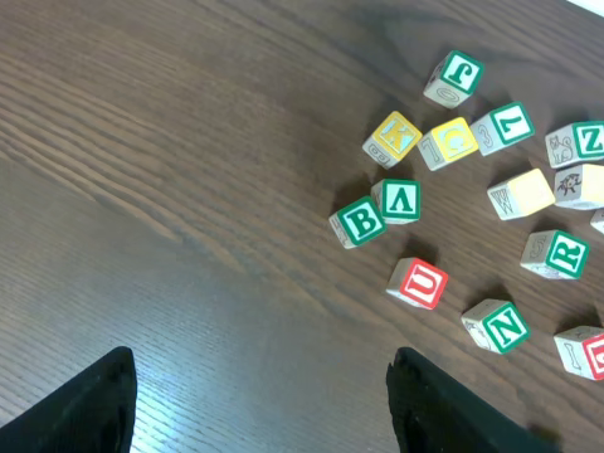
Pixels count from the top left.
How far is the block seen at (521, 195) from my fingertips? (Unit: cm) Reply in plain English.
I estimate 30.9 centimeters.

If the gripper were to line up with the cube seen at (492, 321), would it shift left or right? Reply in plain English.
Right.

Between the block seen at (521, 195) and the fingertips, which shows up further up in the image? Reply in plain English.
The block seen at (521, 195) is further up in the image.

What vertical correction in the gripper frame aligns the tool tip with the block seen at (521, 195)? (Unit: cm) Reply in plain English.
It's 4.6 centimeters down in the gripper's frame.

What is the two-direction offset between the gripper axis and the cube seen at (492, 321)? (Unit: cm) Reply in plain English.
Go 17.6 centimeters right and 12.6 centimeters down.

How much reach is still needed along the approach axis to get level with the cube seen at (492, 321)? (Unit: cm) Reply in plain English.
That'd be 17.3 centimeters.

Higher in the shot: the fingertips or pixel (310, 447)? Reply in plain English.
The fingertips are higher in the shot.

